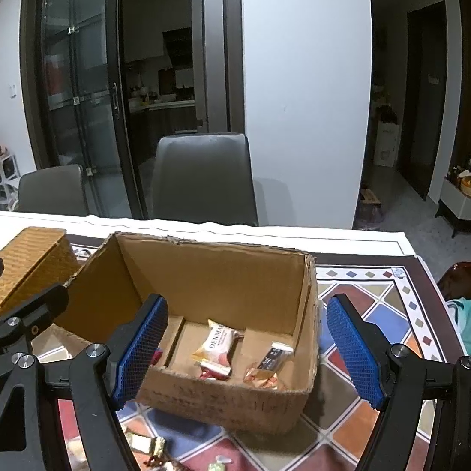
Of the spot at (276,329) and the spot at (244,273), the spot at (244,273) is higher.
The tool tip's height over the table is 0.211 meters.
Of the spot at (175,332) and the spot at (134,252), the spot at (134,252) is higher.
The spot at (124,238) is 0.148 meters above the table.
